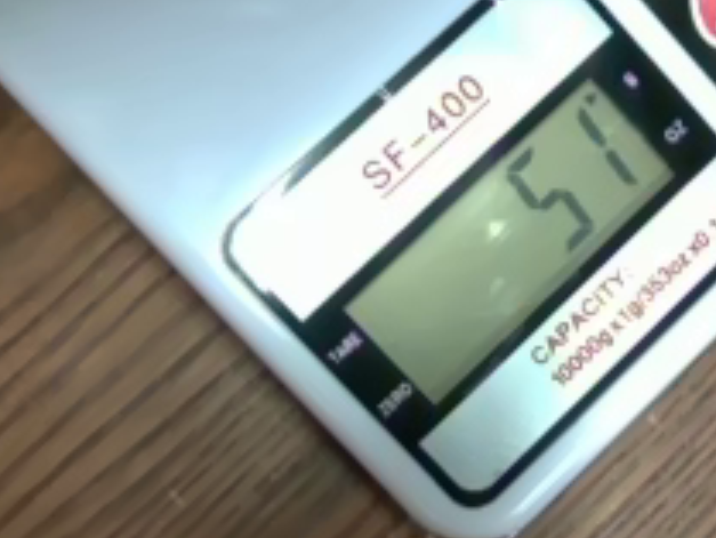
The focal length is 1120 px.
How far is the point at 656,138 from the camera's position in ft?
0.549

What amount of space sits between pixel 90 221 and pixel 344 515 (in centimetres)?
6.2

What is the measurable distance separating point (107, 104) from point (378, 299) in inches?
1.87

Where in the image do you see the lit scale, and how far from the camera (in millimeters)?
(525, 238), 165 millimeters

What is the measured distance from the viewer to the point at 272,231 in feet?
0.540

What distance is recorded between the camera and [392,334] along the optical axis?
6.44 inches

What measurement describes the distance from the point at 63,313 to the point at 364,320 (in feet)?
0.171

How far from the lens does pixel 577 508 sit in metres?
0.175

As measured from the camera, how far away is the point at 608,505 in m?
0.175

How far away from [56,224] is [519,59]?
3.09 inches

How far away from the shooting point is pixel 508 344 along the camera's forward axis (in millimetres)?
164

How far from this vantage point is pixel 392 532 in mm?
176

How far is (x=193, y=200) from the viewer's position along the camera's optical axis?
0.165 m

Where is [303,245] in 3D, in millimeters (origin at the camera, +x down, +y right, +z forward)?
(-3, -7, 164)

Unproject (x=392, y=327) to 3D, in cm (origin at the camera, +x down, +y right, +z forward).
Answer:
(0.9, 0.5, 16.4)
